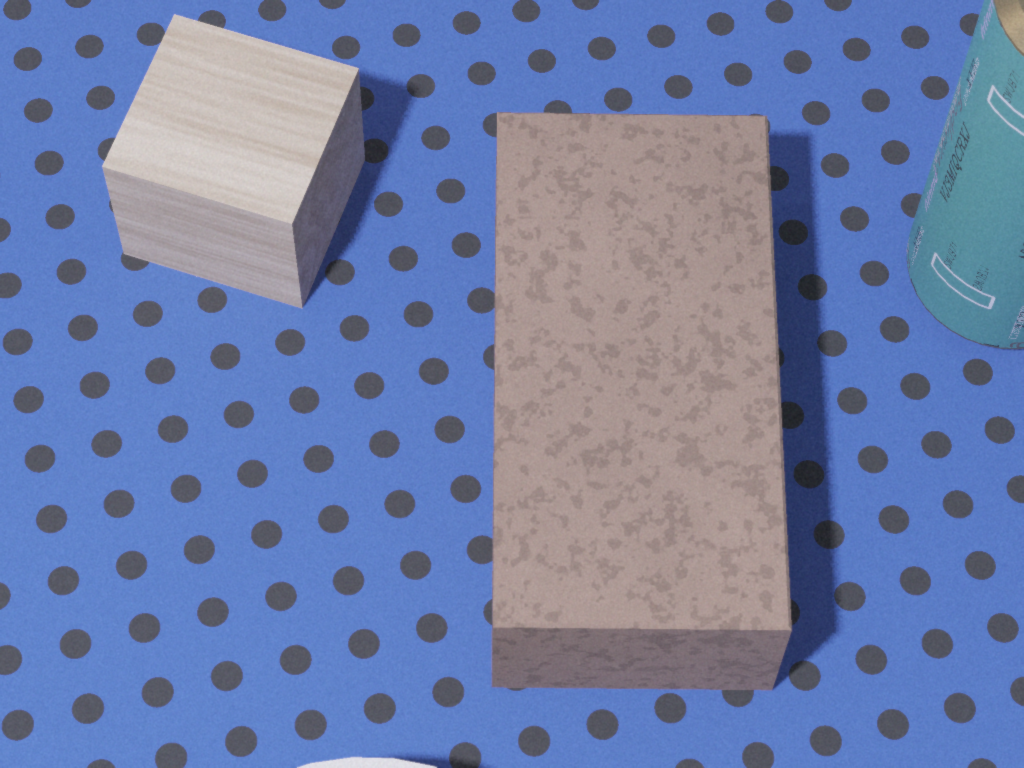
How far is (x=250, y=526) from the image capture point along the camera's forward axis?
25.76 inches

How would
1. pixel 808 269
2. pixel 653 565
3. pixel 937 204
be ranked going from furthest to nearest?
pixel 808 269, pixel 937 204, pixel 653 565

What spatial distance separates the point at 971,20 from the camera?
72.8 centimetres

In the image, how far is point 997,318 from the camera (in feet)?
2.172

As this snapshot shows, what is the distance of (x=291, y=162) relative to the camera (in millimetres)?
649

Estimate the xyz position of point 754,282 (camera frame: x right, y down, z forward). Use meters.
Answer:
(0.061, -0.026, 0.638)

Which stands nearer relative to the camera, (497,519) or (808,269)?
(497,519)

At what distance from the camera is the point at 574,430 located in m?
0.619

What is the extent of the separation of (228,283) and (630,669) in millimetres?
157

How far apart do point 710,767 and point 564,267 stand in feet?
0.428

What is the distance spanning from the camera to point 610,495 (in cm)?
61.1

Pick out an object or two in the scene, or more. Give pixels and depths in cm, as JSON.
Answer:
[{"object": "block", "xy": [236, 160], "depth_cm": 64.9}]

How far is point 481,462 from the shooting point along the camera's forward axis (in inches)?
26.12

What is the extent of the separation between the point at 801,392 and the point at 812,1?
4.97 inches

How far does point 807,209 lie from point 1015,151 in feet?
0.359

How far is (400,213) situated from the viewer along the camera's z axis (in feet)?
2.284

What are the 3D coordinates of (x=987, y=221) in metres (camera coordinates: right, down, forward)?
(0.118, -0.040, 0.627)

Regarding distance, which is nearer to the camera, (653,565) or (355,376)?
(653,565)
